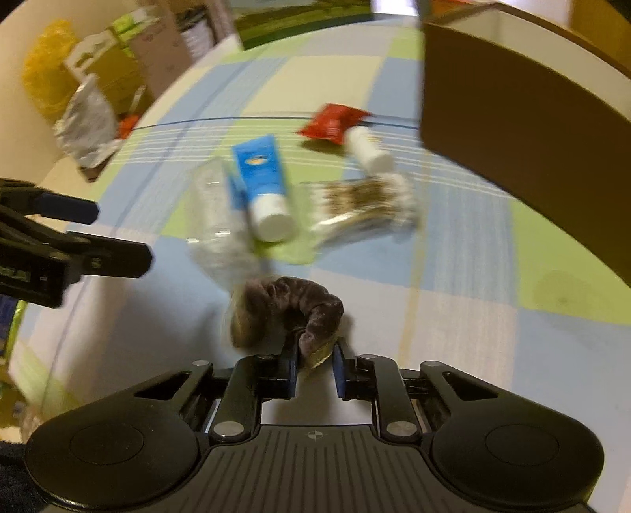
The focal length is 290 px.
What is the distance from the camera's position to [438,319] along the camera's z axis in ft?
0.547

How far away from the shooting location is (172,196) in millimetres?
256

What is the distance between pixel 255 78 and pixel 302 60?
0.077 m

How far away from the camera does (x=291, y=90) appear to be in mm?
312

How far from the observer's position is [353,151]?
0.227 metres

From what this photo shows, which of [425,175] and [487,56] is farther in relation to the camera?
[425,175]

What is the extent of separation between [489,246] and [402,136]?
0.431 ft

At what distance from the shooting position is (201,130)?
0.990 feet

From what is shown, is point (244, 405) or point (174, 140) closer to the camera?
point (244, 405)

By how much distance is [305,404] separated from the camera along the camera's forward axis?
0.512 feet

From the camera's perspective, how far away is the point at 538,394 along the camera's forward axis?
0.131 meters

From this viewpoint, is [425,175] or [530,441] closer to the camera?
[530,441]

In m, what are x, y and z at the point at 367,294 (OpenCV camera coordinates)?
(0.034, 0.014, 0.182)

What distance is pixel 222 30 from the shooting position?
107.3cm

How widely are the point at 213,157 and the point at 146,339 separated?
0.188 meters

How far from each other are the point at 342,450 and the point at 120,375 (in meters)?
0.202

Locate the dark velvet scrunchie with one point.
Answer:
[292, 311]

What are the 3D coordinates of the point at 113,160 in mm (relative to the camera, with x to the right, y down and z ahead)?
(-277, -157, 320)
